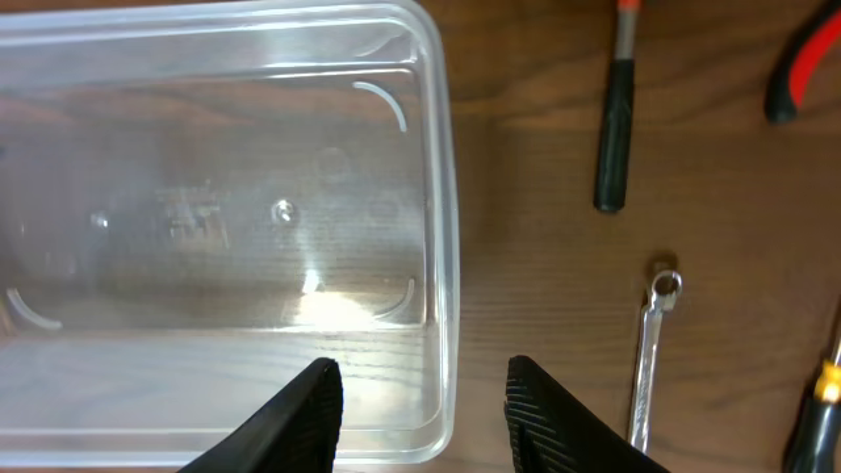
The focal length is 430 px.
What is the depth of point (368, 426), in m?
0.30
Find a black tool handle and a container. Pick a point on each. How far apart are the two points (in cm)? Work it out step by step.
Black tool handle: pixel (614, 146), depth ≈ 23.1 cm
Container: pixel (229, 230), depth ≈ 26.7 cm
Difference across the image ≈ 23.0 cm
Depth difference = 26.7 - 23.1 = 3.6 cm
Distance = sqrt(difference across the image^2 + depth difference^2) = sqrt(23.0^2 + 3.6^2) = 23.3 cm
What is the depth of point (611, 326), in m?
0.27
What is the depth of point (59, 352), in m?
0.30
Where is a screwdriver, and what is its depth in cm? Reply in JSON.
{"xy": [810, 453], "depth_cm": 27.0}
